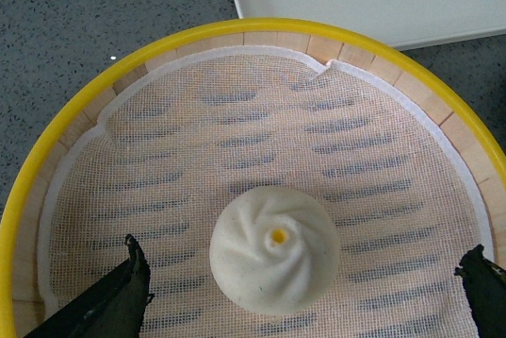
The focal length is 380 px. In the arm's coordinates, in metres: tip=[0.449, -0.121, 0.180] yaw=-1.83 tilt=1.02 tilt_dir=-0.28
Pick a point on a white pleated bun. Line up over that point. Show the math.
White pleated bun: at (274, 250)
Spot straight below the gripper: (285, 304)
Offset right in the picture ≈ -0.005 m
Offset up in the picture ≈ 0.018 m
Picture right, in the arm's axes = (cos(yaw), sin(yaw)) = (cos(-1.83), sin(-1.83)) = (-0.256, -0.967)
Picture up, in the arm's axes = (-sin(yaw), cos(yaw)) = (0.967, -0.256)
Move = offset right × picture right + offset up × picture up = -0.005 × (-0.256, -0.967) + 0.018 × (0.967, -0.256) = (0.019, 0.000) m
New position = tip + move = (0.449, -0.121) + (0.019, 0.000) = (0.468, -0.121) m
Length of the move = √(0.019² + 0.000²) = 0.019 m
Lined up already (within 0.02 m)? 0.019 < 0.02, so yes
